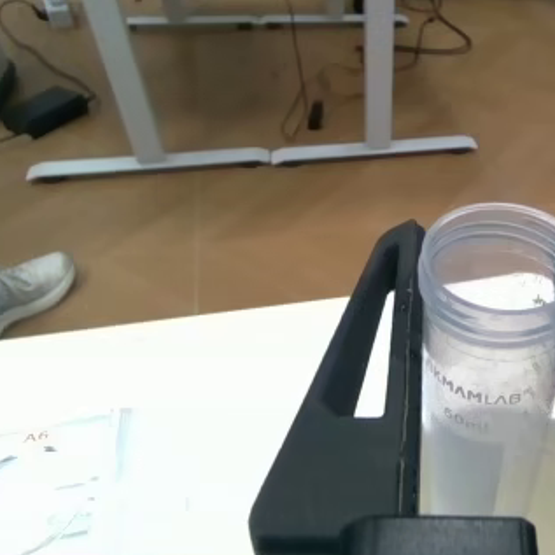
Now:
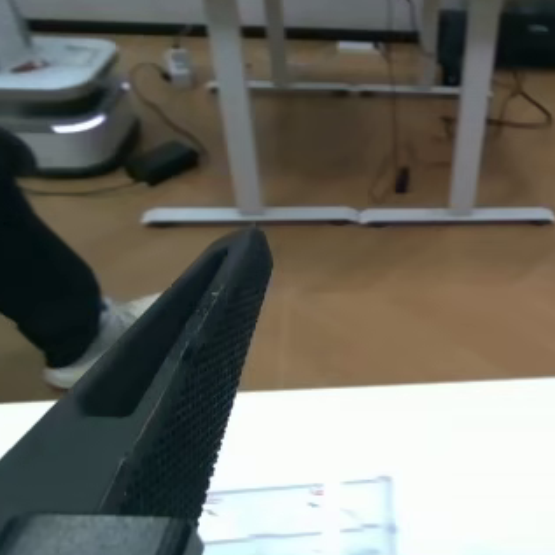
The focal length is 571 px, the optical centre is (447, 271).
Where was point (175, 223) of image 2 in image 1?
[66, 177]
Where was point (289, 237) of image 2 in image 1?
[197, 183]
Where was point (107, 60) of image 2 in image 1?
out of view
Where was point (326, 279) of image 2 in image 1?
[238, 224]
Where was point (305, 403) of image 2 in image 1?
[108, 339]
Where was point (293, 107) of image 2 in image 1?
[192, 44]
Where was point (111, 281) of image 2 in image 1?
out of view
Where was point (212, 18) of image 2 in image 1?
out of view
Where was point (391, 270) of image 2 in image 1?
[307, 210]
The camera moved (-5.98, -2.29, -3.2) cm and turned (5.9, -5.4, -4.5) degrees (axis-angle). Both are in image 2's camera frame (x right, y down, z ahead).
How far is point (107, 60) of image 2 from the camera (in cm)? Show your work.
In image 1: out of view, so can't triangulate
Depth by eye: about 173.6 cm
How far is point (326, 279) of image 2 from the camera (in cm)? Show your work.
In image 1: (238, 224)
Lens distortion: small
Corrected for the turn = (238, 224) rotated by (-5.9, 5.4, 4.5) degrees = (300, 270)
Shift in x = 300 - 326 = -26 px
Pixels from centre = 300 - 447 = -147 px
Depth = (focal length * move right - pixels from centre * move ahead) / shift = (571 * (-5.98) - (-147) * (-3.2)) / (-26) = (-3414.58 - 470.4) / (-26) = -3884.98 / (-26) = 149.4 cm
